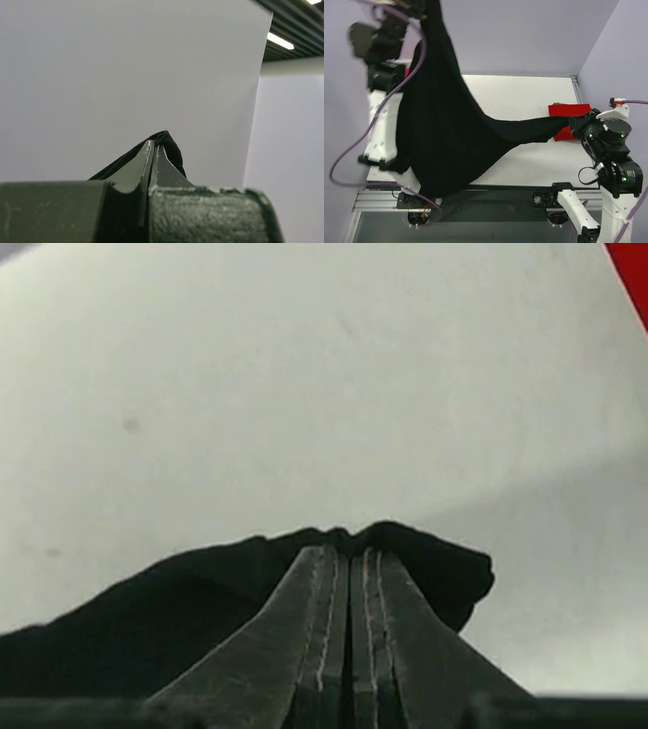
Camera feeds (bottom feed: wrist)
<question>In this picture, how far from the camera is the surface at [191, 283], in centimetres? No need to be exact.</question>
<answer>74</answer>
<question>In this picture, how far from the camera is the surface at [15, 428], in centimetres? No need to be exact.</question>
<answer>80</answer>
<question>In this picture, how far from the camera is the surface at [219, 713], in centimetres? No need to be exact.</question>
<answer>8</answer>
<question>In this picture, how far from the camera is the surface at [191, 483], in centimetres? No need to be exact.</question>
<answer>67</answer>
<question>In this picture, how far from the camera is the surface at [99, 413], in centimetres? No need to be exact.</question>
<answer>75</answer>
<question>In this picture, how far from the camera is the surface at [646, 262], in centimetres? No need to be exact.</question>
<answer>47</answer>
